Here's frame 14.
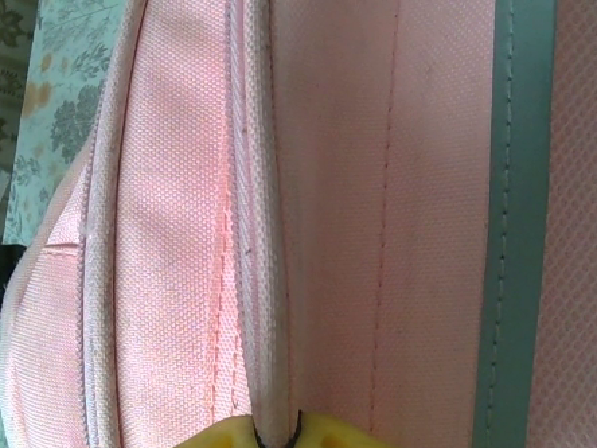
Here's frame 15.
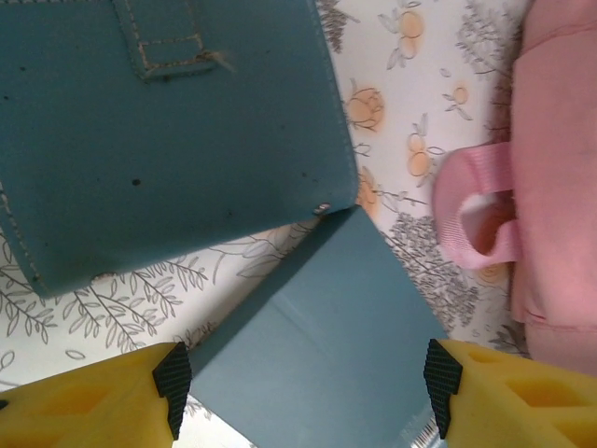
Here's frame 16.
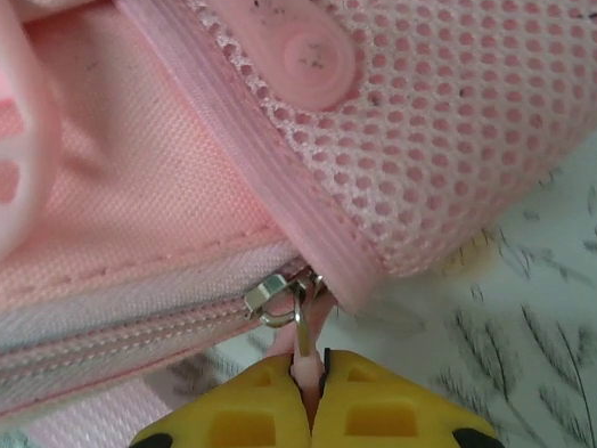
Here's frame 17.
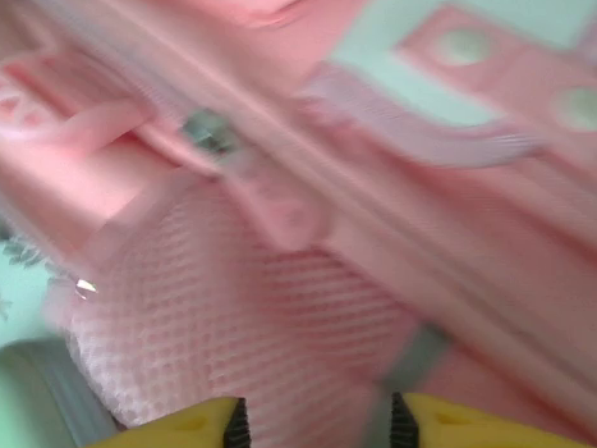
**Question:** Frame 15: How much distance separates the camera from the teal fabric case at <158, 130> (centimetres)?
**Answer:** 10.1

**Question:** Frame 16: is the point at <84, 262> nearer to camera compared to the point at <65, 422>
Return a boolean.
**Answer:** true

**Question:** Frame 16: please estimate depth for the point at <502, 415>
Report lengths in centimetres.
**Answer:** 12.0

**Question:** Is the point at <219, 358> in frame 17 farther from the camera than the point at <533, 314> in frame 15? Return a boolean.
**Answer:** false

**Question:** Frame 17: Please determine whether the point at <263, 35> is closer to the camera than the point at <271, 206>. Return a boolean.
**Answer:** false

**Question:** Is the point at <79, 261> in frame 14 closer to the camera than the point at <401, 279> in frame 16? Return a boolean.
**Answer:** true

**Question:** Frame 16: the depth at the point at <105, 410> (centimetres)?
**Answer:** 13.0

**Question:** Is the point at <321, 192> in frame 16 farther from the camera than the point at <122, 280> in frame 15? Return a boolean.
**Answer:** false

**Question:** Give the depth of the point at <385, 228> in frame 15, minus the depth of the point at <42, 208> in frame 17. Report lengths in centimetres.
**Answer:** 3.7

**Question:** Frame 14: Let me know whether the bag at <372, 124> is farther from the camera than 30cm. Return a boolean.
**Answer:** false

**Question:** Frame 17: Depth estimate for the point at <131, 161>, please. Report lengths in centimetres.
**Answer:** 13.1

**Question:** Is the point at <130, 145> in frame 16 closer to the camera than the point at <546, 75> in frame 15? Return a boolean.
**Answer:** true

